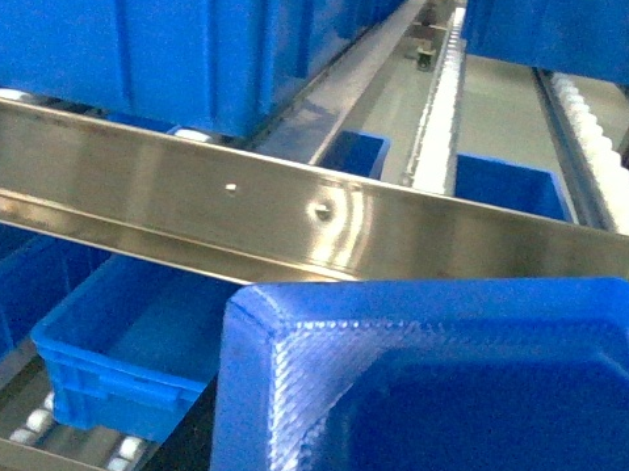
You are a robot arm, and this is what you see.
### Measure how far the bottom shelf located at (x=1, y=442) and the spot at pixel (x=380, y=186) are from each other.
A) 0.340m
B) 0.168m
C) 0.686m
C)

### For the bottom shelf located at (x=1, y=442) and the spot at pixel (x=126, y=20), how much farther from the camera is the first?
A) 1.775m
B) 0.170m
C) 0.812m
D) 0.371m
D)

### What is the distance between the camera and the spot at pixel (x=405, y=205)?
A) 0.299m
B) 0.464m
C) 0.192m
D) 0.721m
A)

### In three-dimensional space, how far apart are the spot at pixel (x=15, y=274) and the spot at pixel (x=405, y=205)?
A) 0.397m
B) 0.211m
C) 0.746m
C)

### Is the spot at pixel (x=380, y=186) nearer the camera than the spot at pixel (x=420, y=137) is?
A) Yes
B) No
A)

